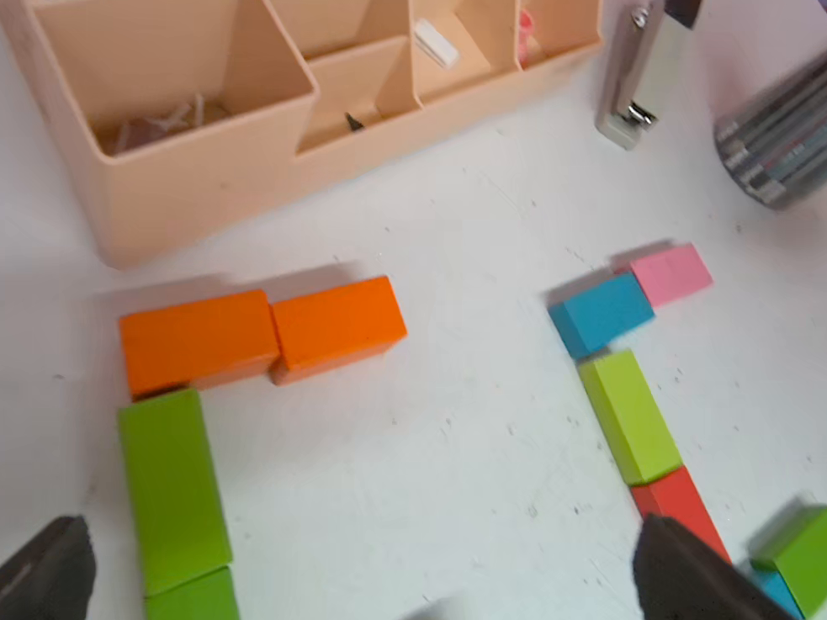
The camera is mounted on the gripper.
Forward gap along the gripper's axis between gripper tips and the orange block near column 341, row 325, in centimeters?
13.8 centimeters
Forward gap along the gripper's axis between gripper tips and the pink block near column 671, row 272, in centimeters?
23.2 centimeters
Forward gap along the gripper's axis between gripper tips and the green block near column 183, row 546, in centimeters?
6.4 centimeters
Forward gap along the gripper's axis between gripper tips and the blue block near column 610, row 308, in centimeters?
20.1 centimeters
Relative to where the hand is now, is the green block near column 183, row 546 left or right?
left
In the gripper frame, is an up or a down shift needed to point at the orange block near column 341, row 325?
down
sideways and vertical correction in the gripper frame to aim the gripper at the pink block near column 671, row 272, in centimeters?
19.1 centimeters right, 8.8 centimeters down
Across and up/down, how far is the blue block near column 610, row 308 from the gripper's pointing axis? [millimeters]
142 millimeters right, 90 millimeters down
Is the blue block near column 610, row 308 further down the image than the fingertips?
no
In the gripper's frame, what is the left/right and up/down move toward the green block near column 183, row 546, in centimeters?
5.9 centimeters left, 8.9 centimeters down
